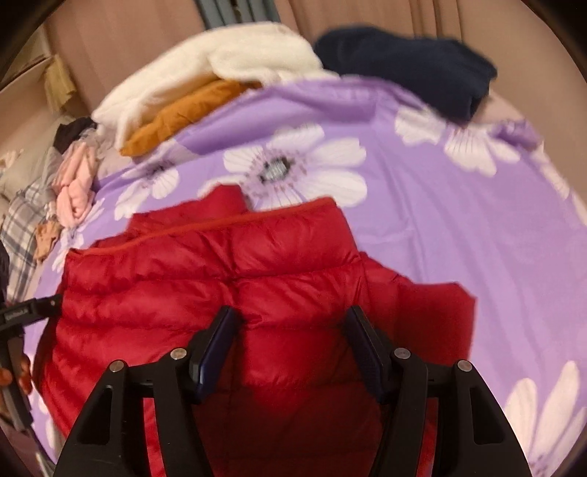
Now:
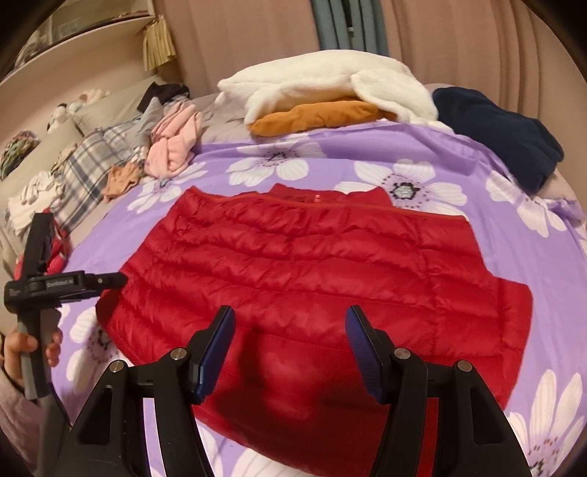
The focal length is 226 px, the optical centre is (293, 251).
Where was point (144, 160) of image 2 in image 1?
[55, 215]
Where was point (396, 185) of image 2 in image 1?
[267, 165]
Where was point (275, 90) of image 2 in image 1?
[136, 105]
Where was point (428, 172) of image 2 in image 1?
[314, 134]
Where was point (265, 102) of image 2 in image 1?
[129, 122]
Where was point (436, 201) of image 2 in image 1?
[320, 169]
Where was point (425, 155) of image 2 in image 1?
[307, 115]
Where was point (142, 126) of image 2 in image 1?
[44, 181]
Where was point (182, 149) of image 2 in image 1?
[81, 193]
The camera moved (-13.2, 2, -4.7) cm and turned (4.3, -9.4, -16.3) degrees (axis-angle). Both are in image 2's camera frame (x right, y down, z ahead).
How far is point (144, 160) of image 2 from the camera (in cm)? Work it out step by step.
Same point in image 1: (55, 215)
Lens distortion: too large to triangulate
Depth ≈ 57.5 cm
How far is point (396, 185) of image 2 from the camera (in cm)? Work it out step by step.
Same point in image 1: (267, 165)
Lens distortion: too large to triangulate
Depth ≈ 34.5 cm
